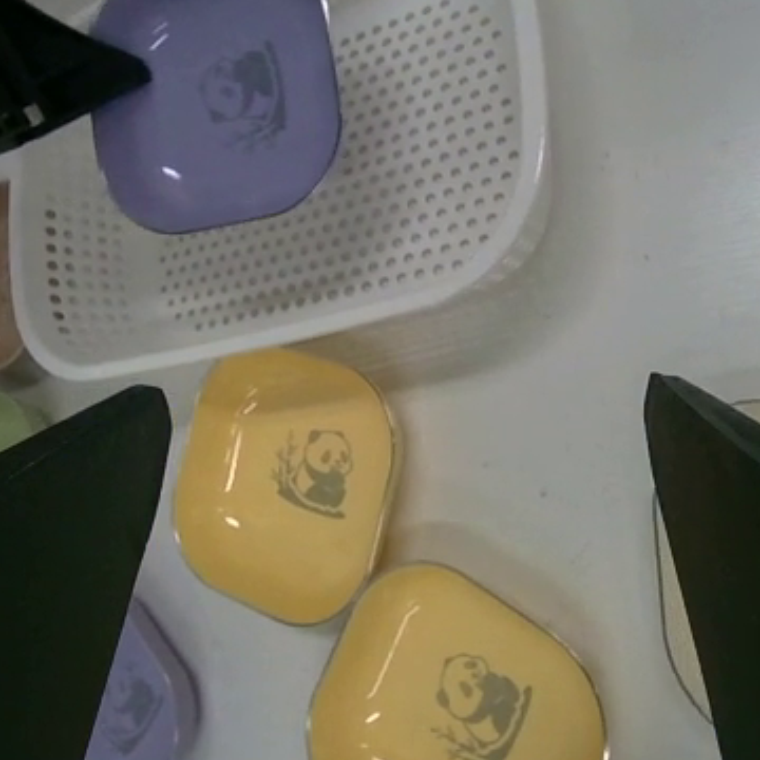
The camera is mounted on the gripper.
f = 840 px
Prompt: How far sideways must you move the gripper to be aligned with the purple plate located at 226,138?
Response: 10.5 cm left

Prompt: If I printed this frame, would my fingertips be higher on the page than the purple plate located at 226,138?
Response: no

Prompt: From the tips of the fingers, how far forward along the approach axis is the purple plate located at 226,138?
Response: about 27.2 cm

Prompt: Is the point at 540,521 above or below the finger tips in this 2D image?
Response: below

